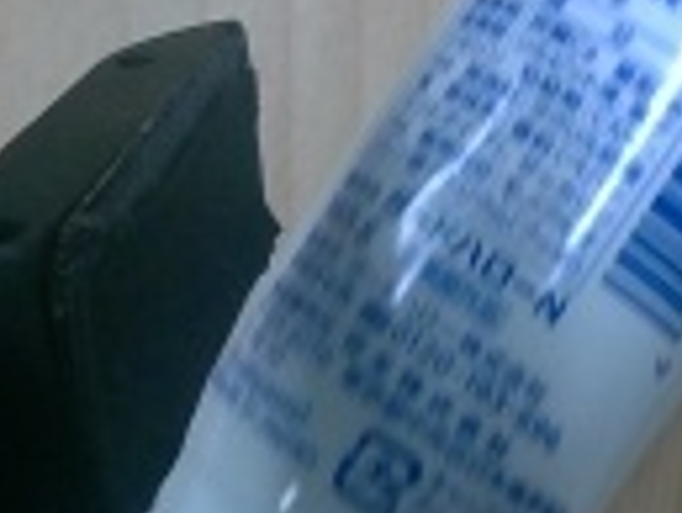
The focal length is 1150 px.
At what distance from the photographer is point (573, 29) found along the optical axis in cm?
10.7

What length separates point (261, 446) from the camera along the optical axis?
0.12 metres

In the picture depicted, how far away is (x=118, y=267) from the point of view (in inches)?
3.08

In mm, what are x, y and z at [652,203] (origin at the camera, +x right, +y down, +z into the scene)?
(29, -5, 105)

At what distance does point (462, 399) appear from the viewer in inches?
4.45

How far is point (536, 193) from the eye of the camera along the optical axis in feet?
0.35

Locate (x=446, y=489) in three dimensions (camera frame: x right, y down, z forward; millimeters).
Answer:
(11, 22, 116)

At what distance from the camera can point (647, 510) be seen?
5.28 inches

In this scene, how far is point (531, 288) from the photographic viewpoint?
0.357 feet

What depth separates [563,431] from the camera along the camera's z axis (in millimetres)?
112

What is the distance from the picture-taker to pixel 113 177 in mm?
81

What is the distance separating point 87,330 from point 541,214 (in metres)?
0.05

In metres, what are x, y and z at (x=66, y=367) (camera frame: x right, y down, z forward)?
(-0.016, 0.006, 0.075)
